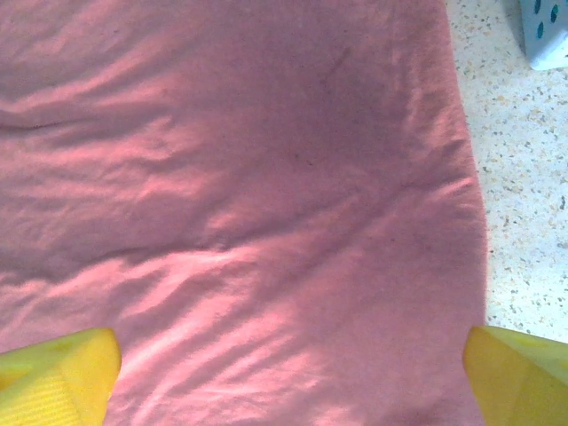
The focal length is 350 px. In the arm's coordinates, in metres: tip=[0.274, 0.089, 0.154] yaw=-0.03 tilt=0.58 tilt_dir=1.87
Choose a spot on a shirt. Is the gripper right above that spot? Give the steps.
Shirt: at (248, 177)
Spot straight below the gripper: (335, 286)
Offset right in the image ~ -0.059 m
Offset up in the image ~ 0.076 m
Image right, in the arm's axes = (cos(yaw), sin(yaw)) = (cos(-0.03), sin(-0.03)) = (1.000, -0.030)
Image up, in the arm's axes = (-sin(yaw), cos(yaw)) = (0.030, 1.000)
Move = offset right * image right + offset up * image up = -0.059 * (1.000, -0.030) + 0.076 * (0.030, 1.000) = (-0.057, 0.078) m
Goal = tip + move = (0.274, 0.089) + (-0.057, 0.078) = (0.217, 0.167) m
Length of the move = sqrt((-0.057)**2 + 0.078**2) = 0.097 m
Lined up (within 0.02 m)? 0.097 >= 0.02, so no
